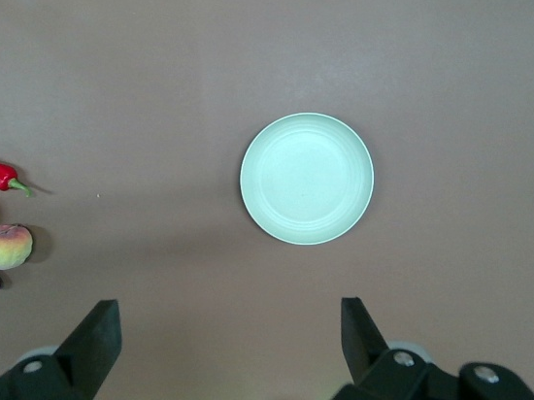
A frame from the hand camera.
For a product photo, which of the peach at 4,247 or the pale green plate at 306,171 would need the bigger light tent?
the pale green plate
If the camera can't move and both are equally far away, which of the peach or the pale green plate at 306,171 would need a more wide-angle setting to fill the picture?
the pale green plate
If you slide a card upward over the picture from the bottom, which of the peach or the chili at 2,176 disappears sooner?
the peach
